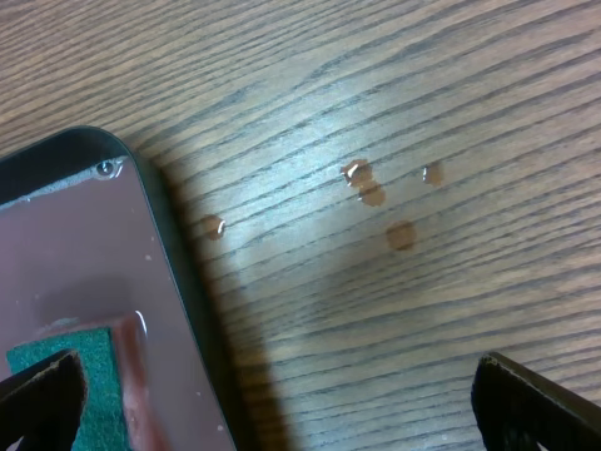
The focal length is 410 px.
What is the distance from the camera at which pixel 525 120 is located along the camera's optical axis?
0.596 feet

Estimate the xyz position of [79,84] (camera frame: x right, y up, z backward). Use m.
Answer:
(-0.112, 0.072, -0.198)

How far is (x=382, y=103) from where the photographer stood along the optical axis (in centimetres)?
18.6

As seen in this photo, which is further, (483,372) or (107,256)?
(107,256)

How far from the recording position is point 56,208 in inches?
7.84

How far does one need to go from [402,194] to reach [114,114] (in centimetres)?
14.6

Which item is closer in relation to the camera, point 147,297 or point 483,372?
point 483,372

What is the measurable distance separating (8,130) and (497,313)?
0.850 ft

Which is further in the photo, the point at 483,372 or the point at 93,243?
the point at 93,243

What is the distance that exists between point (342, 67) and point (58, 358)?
0.529 feet

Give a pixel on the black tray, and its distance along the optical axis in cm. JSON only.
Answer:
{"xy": [5, 276], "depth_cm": 20.5}

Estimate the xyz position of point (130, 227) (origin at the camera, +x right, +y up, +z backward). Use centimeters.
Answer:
(-8.4, -0.1, -19.7)

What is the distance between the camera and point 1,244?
0.667 ft

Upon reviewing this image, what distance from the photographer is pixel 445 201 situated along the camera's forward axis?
0.612ft

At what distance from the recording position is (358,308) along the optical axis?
19.3 cm

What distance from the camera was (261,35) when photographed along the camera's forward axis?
189 mm

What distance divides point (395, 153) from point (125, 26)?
5.71 inches

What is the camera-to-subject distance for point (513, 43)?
180mm
